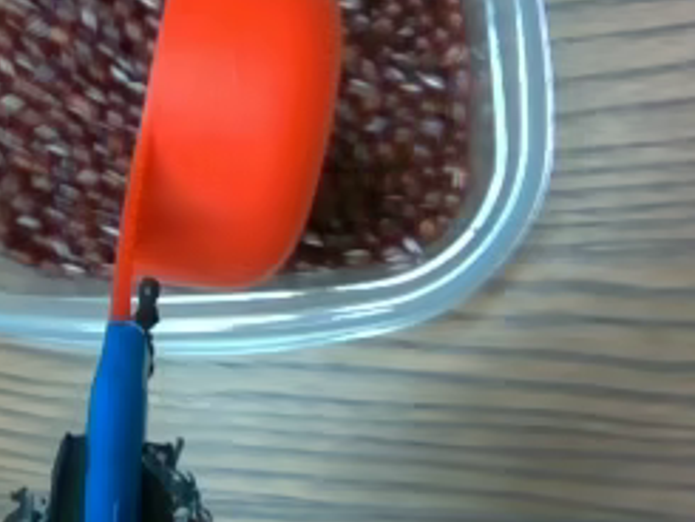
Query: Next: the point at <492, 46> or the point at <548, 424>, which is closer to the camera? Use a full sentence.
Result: Comparing how far the point at <492, 46> and the point at <548, 424> are from the camera, the nearer is the point at <492, 46>.
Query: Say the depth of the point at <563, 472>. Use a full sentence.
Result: Looking through the camera, the point at <563, 472> is about 0.273 metres away.
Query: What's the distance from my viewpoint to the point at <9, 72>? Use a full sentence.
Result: The depth of the point at <9, 72> is 0.247 metres.
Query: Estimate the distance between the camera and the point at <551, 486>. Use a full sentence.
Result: Looking through the camera, the point at <551, 486> is about 0.273 metres away.
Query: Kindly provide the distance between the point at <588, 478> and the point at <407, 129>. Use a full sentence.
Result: The point at <588, 478> and the point at <407, 129> sit about 0.109 metres from each other.
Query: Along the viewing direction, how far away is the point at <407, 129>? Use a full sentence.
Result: The z-distance from the camera to the point at <407, 129> is 0.240 metres.
